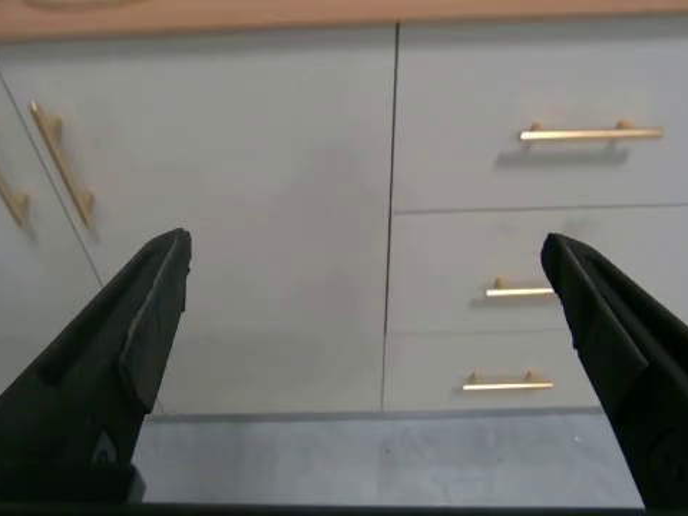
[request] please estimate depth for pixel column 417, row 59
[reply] 0.415 m
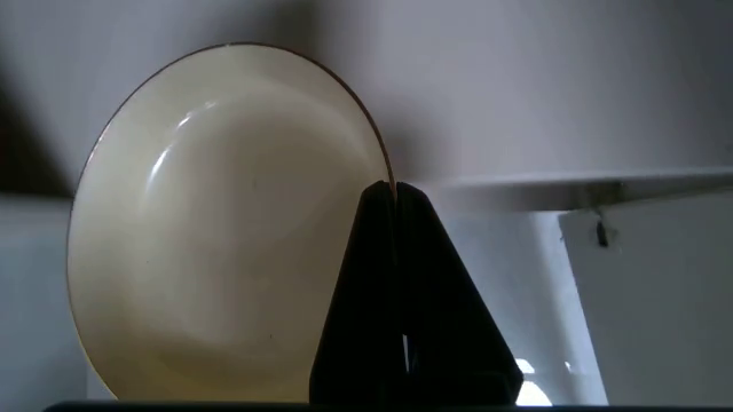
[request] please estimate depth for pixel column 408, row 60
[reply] 0.232 m
